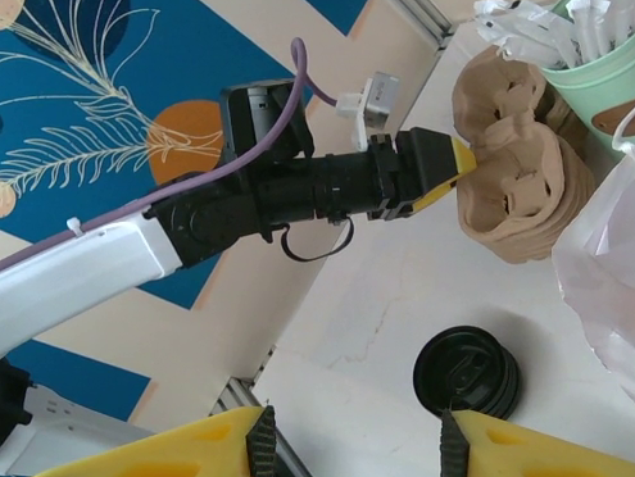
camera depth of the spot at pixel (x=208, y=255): 40 cm.
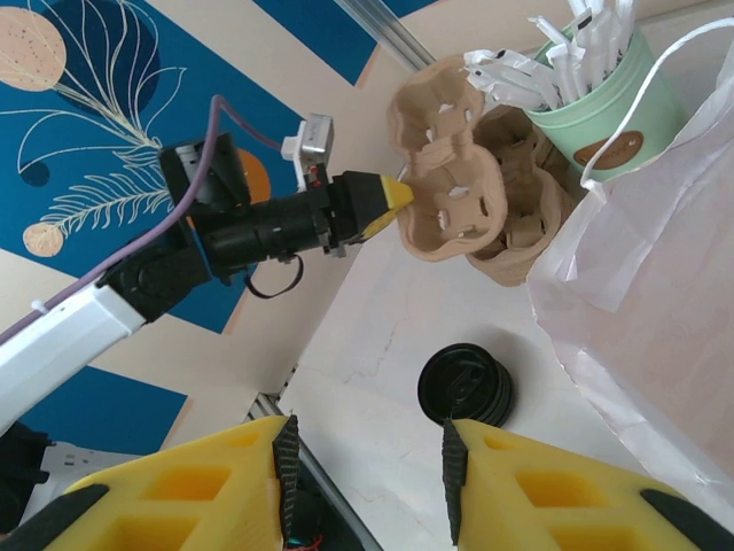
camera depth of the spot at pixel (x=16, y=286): 65 cm.
